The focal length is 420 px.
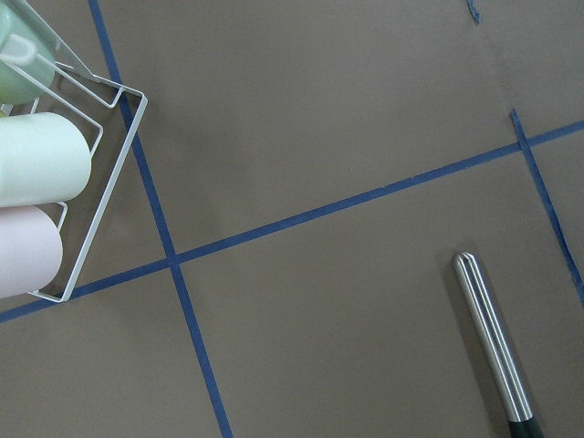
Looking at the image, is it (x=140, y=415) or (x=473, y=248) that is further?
(x=473, y=248)

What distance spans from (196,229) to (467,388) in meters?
0.325

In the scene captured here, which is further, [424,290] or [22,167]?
[424,290]

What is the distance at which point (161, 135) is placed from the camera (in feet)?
1.475

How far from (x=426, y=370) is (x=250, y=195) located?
0.257 m

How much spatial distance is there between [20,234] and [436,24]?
461 mm

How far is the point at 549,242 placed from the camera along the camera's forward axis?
1.501 feet

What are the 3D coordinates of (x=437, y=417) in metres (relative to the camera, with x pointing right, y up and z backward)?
(0.148, -0.200, -0.433)

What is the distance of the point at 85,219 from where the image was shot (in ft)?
1.429

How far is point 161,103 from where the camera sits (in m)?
0.453

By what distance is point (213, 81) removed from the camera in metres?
0.458

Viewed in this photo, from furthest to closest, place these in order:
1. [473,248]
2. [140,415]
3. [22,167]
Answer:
1. [473,248]
2. [140,415]
3. [22,167]

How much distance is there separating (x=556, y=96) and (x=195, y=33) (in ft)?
1.336

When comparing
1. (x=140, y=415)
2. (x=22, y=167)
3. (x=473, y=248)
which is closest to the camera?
(x=22, y=167)

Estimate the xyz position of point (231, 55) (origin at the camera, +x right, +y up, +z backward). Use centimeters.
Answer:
(-6.6, 18.1, -46.2)

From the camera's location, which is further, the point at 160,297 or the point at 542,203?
the point at 542,203

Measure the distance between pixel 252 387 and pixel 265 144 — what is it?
0.251 meters

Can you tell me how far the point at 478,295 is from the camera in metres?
0.433

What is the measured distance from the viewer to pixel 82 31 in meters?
0.457

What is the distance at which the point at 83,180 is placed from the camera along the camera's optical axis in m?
0.353

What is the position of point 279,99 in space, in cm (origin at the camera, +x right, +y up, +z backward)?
(-1.4, 13.2, -46.0)

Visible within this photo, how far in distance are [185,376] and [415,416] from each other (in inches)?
9.32

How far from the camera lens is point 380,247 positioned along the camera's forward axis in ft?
1.471
